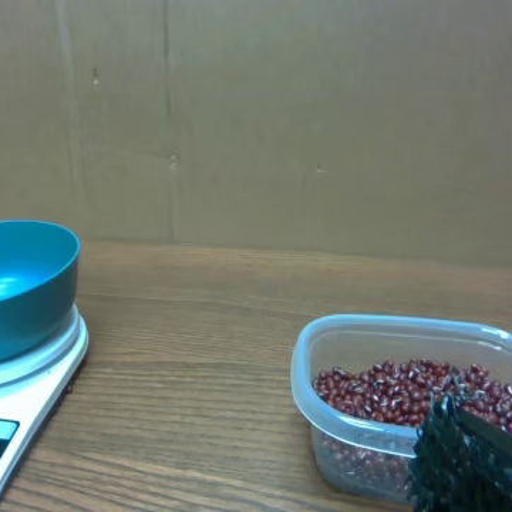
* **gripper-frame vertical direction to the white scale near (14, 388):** down
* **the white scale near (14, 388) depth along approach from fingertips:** 0.203 m
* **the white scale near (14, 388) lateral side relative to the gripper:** left
